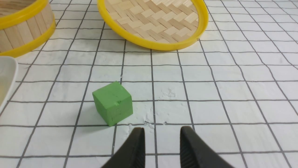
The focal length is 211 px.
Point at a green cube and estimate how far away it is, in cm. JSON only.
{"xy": [113, 103], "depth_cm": 24.0}
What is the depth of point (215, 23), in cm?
46.9
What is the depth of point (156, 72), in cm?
33.9
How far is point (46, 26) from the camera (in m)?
0.40
